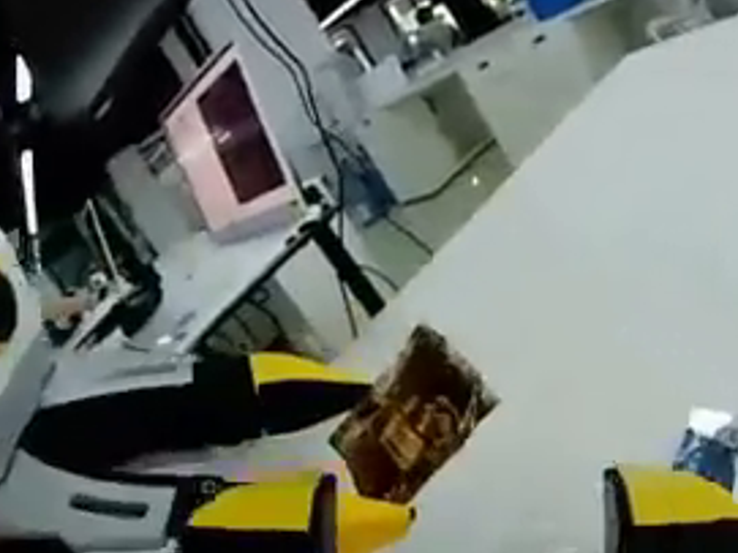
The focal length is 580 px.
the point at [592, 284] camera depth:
459 mm
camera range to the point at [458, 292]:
614 mm
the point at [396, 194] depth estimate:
3912 mm
